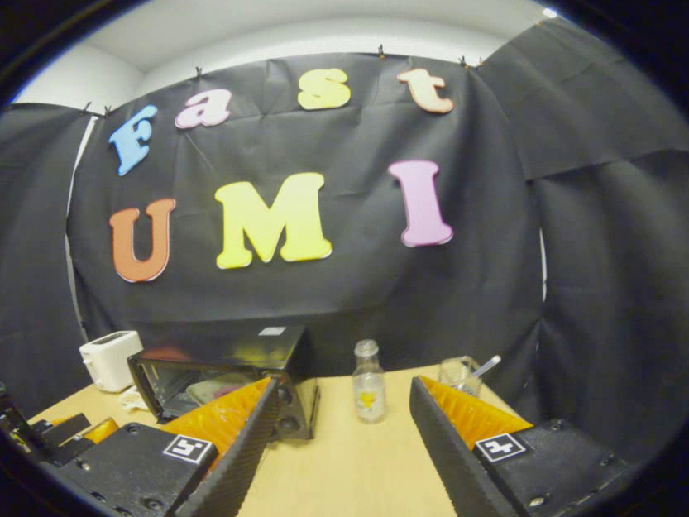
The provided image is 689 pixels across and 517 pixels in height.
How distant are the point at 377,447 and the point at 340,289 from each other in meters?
0.508

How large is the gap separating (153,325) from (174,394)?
0.400 meters

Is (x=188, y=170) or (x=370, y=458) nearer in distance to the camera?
(x=370, y=458)

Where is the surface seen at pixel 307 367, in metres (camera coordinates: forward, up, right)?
(0.507, -0.257, -0.077)

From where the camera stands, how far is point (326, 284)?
77.4 centimetres

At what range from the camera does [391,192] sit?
2.584 feet

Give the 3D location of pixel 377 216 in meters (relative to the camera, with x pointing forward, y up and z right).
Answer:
(0.784, 0.144, 0.099)

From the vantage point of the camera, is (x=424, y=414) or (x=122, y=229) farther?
(x=122, y=229)

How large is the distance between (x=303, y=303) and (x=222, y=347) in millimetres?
343

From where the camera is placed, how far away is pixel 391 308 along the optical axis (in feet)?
2.520

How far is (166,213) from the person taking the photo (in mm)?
752

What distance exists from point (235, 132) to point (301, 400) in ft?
3.055

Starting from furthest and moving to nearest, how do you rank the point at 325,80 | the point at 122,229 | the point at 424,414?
1. the point at 325,80
2. the point at 122,229
3. the point at 424,414

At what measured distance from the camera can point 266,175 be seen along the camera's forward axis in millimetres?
793

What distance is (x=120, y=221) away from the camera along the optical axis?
735mm

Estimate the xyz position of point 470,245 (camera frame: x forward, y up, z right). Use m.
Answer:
(0.778, 0.054, 0.400)

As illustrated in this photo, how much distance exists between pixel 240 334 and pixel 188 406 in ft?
0.801

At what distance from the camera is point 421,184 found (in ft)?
2.566

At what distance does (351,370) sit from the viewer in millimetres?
758

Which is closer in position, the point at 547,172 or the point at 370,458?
the point at 370,458

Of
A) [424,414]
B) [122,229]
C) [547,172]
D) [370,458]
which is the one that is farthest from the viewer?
[122,229]

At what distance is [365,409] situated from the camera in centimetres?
42.4

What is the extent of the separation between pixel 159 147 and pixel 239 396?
43.38 inches
